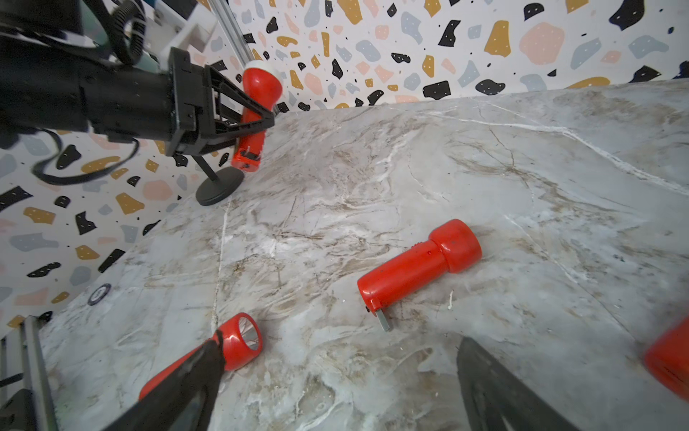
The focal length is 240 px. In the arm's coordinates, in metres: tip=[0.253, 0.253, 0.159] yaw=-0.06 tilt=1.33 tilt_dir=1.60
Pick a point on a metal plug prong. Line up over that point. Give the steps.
Metal plug prong: at (384, 321)
Going straight down, the gripper lands at: (402, 430)
Gap right in the picture ≈ 0.000 m
Gap up in the picture ≈ 0.071 m
Picture right, in the arm's axes = (cos(yaw), sin(yaw)) = (cos(-0.06), sin(-0.06)) = (0.998, -0.060)
Picture up, in the arm's axes = (-sin(yaw), cos(yaw)) = (0.060, 0.998)
Move = gap right · picture right + gap up · picture up = 0.000 · (0.998, -0.060) + 0.071 · (0.060, 0.998) = (0.004, 0.071) m
New position = tip + move = (0.253, 0.253) + (0.004, 0.071) = (0.257, 0.324) m
Length of the move = √(0.004² + 0.071²) = 0.071 m
Already lined up (within 0.02 m)? 0.071 ≥ 0.02, so no
